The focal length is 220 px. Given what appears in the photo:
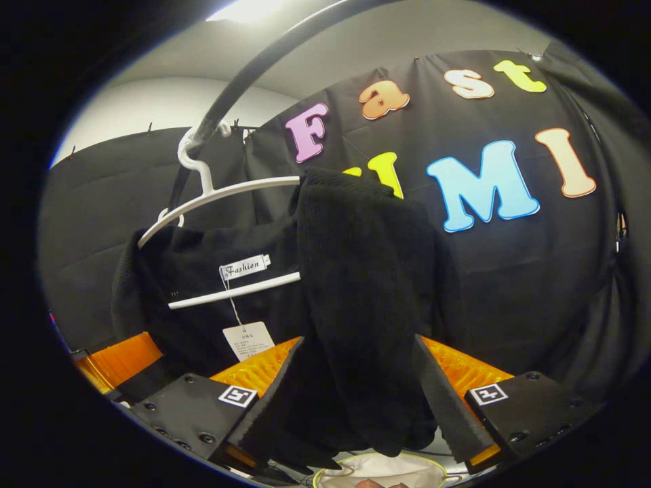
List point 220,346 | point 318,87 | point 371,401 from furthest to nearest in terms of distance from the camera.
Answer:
point 318,87 > point 220,346 > point 371,401

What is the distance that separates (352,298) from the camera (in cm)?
16.7

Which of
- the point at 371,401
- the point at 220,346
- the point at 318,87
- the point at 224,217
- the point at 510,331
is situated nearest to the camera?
the point at 371,401

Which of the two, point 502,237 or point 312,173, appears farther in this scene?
point 502,237

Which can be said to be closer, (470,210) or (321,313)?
(321,313)

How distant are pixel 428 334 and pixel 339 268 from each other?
10.7cm

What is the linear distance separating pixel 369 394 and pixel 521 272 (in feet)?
2.243

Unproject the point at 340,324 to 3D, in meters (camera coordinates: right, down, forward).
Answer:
(0.011, 0.075, 0.167)

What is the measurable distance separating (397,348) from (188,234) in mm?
254

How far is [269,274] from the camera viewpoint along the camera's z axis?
0.204 meters

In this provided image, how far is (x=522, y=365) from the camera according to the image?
0.463 meters

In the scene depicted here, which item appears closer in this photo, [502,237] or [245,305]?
[245,305]

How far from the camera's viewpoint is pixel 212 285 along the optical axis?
0.660ft

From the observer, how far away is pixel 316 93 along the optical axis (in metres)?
0.912

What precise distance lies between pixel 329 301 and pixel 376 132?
2.886 feet

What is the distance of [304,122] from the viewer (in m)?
0.983

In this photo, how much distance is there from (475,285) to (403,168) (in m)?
0.559

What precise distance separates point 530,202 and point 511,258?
22.6 centimetres

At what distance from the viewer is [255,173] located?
1.157m

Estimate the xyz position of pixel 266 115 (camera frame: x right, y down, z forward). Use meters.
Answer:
(-0.766, -1.687, 2.067)

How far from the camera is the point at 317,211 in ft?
0.555

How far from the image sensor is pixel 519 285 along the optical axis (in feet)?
1.621

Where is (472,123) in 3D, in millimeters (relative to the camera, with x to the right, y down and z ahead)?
(513, -520, 541)
